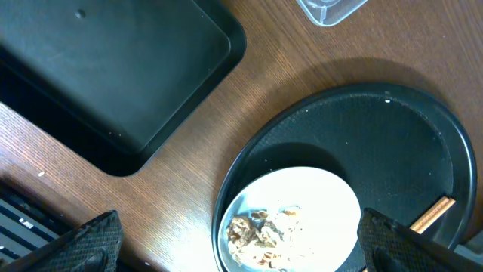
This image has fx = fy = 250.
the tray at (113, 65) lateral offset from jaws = Left by 13 cm
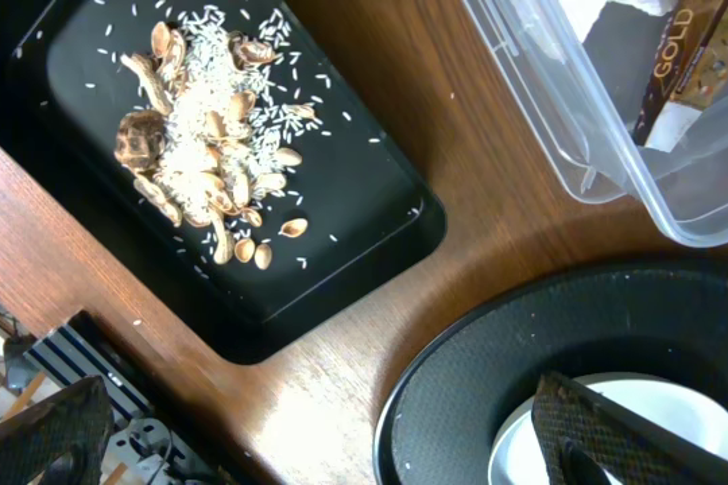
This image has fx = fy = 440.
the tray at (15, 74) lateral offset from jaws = Left by 20 cm
